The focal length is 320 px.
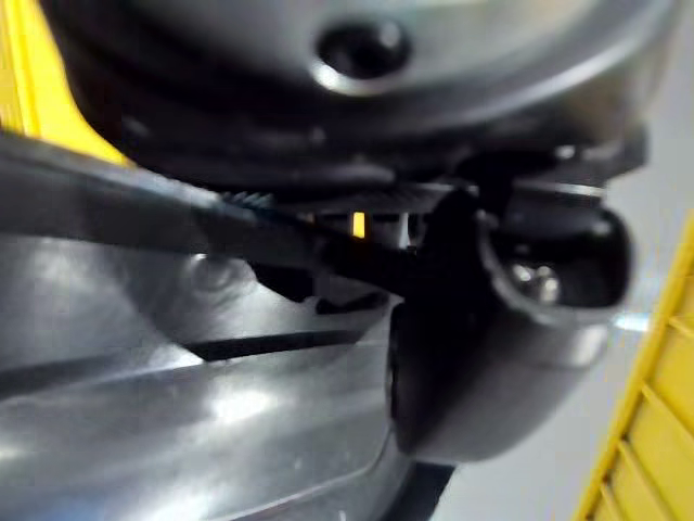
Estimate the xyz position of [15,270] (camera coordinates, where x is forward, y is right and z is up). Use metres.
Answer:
(0.071, -0.077, 0.002)

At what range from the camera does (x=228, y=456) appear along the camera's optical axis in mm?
136

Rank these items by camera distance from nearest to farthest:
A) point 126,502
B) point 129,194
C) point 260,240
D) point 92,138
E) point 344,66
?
point 344,66, point 129,194, point 260,240, point 126,502, point 92,138

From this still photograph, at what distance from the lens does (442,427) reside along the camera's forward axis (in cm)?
6.5

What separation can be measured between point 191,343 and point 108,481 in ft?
0.181

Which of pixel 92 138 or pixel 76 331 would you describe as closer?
pixel 76 331

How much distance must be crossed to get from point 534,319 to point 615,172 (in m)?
0.026

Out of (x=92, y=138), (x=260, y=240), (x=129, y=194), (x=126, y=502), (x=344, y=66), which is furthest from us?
(x=92, y=138)

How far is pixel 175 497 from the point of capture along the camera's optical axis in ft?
0.401

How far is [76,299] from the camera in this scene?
81 millimetres

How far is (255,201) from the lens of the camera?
7.6cm

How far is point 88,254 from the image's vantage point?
7.8 centimetres

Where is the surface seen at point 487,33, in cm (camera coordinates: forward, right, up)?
(4.1, 1.6, 3.2)

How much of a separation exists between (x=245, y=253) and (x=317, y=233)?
2.1 cm

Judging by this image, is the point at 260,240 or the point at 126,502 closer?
the point at 260,240

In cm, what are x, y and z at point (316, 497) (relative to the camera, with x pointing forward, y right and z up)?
(16.1, -2.2, -10.8)

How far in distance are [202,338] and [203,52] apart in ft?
0.305

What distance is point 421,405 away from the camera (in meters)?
0.067

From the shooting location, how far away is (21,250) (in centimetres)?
7.0

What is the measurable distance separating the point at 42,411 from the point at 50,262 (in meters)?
0.048

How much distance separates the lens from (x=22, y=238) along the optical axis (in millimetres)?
69

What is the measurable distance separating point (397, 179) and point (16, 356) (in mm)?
102

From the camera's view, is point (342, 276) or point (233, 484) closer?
point (342, 276)
